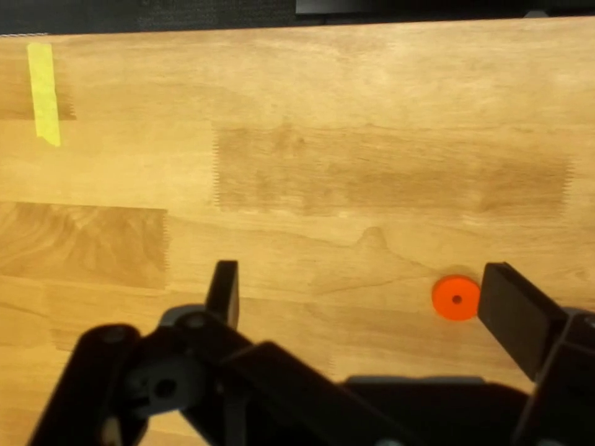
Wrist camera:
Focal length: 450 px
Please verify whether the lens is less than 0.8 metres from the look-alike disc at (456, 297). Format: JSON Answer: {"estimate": true}
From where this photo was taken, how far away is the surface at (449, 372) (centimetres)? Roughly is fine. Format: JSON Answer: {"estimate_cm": 39}
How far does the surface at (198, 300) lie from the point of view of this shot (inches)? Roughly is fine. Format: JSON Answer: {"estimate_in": 16}
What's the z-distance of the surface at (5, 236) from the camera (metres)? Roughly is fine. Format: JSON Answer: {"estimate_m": 0.45}
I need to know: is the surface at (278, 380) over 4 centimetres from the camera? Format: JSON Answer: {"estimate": true}
